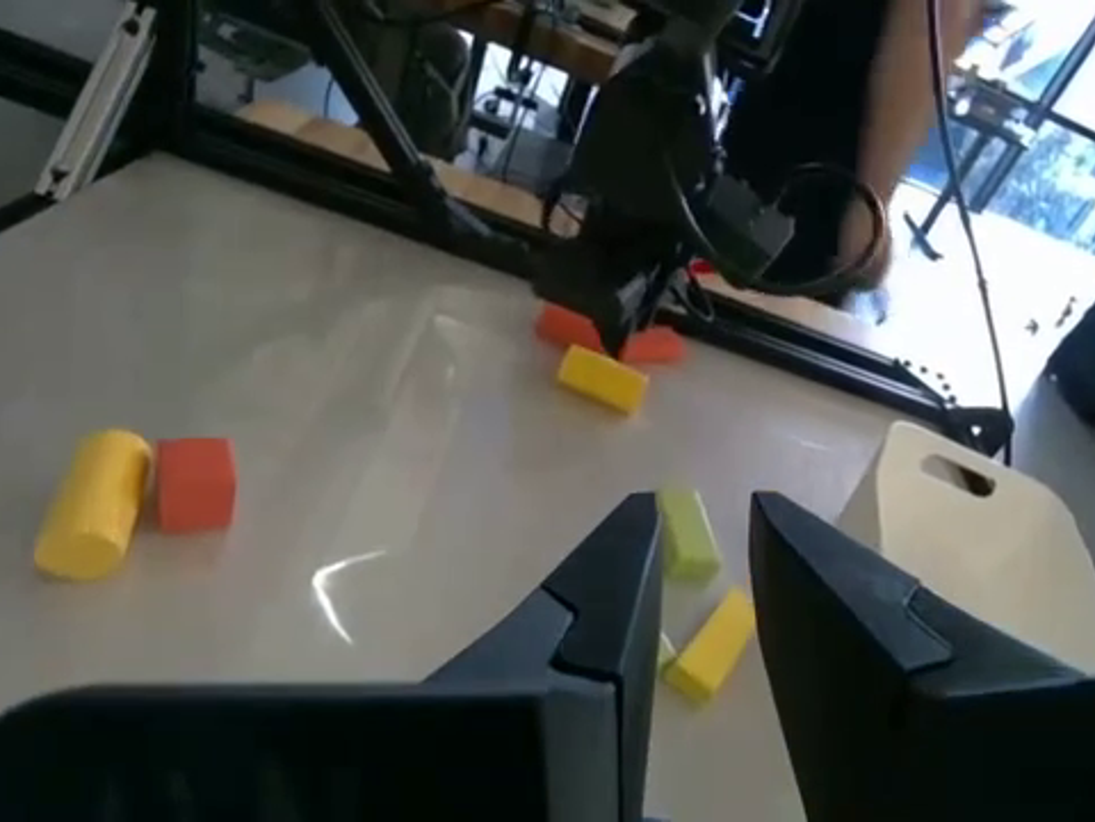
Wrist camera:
Tell me the move, in the camera's own directions (left/right, up/down, forward/back), that brings the green block at 692,555 to where the orange-red block at 646,350 is.
A. 1.1 in to the left; 5.1 in up; 6.7 in forward B. 1.1 in to the right; 5.1 in up; 6.7 in forward C. 1.1 in to the right; 5.1 in down; 6.7 in forward D. 1.1 in to the left; 5.1 in down; 6.7 in forward
Answer:
A. 1.1 in to the left; 5.1 in up; 6.7 in forward
As the camera sees it, how much left or right, up or down, and forward or back does the yellow block at 85,537 need to travel to get to the green block at 692,555?
A. 9.7 in to the left; 1.4 in down; 5.5 in forward B. 9.7 in to the right; 1.4 in up; 5.5 in forward C. 9.7 in to the left; 1.4 in up; 5.5 in forward D. 9.7 in to the right; 1.4 in down; 5.5 in forward
Answer:
D. 9.7 in to the right; 1.4 in down; 5.5 in forward
